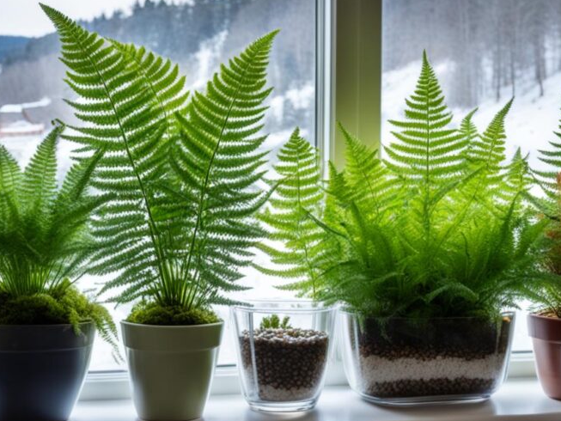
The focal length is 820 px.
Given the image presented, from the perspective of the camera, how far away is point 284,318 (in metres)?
1.39

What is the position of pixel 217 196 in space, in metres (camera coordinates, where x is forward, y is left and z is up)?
(1.34, 0.10, 0.02)

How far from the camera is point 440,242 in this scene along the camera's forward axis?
1405mm

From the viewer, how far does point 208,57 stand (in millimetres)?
1577

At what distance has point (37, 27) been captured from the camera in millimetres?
1494

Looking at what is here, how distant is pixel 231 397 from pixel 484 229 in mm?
548

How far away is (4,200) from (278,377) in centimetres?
53

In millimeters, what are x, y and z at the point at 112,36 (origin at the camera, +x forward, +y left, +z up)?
(1522, 314, 325)

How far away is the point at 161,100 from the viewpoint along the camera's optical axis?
1.36 metres

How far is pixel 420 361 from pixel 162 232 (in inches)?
19.3

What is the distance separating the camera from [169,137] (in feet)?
4.48

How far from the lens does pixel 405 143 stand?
1.53 metres

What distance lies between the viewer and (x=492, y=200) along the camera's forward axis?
59.7 inches

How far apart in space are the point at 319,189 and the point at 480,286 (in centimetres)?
32

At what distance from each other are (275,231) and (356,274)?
0.18 m

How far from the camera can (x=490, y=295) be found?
1.42 metres

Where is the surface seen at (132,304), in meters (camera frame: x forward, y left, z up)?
(1.44, 0.26, -0.17)

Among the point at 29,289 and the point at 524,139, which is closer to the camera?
the point at 29,289

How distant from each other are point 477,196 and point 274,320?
43 centimetres

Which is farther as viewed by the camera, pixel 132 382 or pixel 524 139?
pixel 524 139
